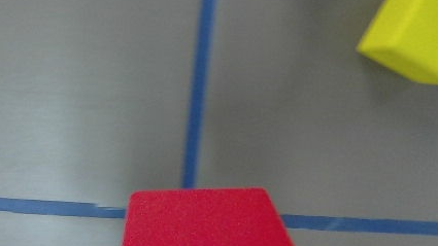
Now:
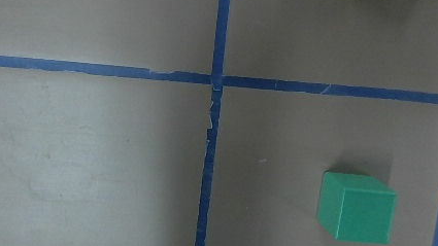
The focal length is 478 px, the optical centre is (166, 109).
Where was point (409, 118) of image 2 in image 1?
out of view
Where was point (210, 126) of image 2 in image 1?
out of view
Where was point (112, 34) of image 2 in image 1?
[45, 160]
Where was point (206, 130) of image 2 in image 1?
out of view
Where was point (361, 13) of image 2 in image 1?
[381, 123]
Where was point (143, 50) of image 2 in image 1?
[87, 180]
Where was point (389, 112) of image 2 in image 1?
out of view
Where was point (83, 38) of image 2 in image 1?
[7, 166]
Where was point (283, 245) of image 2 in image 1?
out of view
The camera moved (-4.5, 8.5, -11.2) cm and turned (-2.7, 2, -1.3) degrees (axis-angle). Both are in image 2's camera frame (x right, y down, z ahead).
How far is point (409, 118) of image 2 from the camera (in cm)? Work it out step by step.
Same point in image 1: out of view, so can't triangulate
Depth by eye ≈ 45.7 cm
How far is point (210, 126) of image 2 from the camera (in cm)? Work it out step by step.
Same point in image 1: out of view, so can't triangulate
Depth by eye ≈ 45.1 cm
